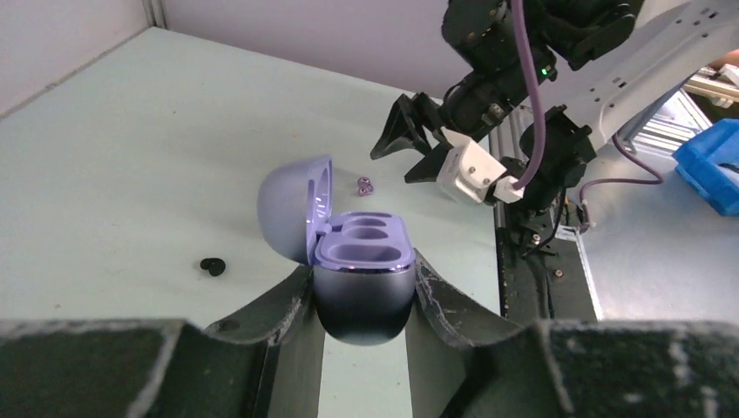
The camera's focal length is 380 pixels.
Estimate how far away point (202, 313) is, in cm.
38.4
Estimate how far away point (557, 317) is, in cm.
45.2
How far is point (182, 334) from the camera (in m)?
0.039
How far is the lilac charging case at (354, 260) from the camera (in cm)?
10.1
